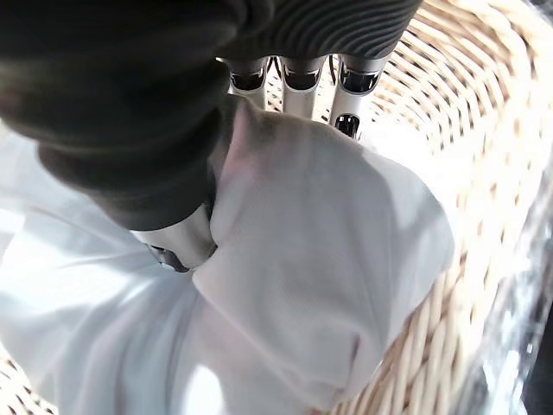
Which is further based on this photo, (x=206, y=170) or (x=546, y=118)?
(x=546, y=118)

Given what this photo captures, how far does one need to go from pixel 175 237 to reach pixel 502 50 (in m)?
0.20

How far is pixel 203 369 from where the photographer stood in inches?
3.75

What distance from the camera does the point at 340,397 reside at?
95mm

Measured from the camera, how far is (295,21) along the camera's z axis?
2.64 inches

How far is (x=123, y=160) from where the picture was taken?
0.06 metres

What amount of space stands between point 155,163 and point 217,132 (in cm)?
1.7

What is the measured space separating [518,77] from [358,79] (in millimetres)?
116

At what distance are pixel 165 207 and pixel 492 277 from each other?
5.12 inches

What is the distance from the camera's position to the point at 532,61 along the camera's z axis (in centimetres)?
14.0

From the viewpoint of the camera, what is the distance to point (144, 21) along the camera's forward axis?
0.04m

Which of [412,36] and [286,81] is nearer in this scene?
[286,81]

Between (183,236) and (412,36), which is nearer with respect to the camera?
(183,236)

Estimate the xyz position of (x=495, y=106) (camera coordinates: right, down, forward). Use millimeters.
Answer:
(131, -64, 153)

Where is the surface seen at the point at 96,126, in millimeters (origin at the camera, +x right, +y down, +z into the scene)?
(-30, -17, 49)

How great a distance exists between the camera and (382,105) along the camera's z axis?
7.60 inches

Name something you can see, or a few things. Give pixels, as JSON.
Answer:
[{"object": "white garment", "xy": [329, 260]}]

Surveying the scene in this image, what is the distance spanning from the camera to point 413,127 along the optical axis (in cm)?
18.7
